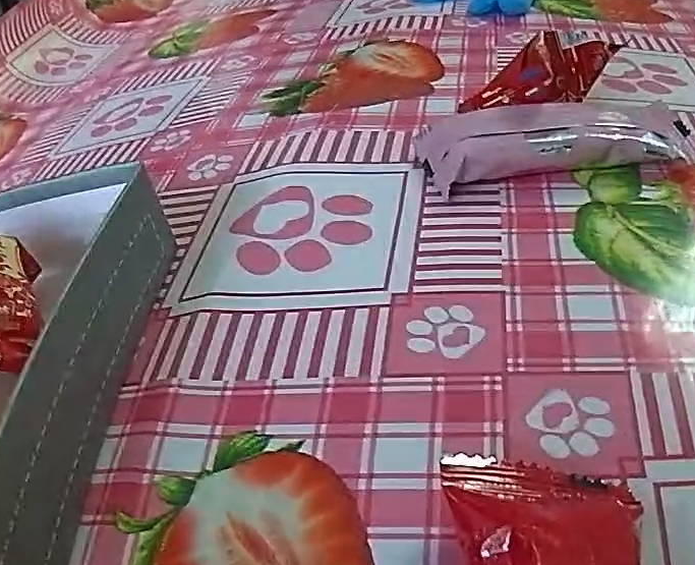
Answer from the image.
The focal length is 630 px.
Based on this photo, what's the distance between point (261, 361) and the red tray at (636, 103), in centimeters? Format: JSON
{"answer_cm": null}
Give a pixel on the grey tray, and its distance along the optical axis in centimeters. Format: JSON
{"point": [37, 484], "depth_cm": 11.9}
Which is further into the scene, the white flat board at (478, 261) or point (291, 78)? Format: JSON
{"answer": null}
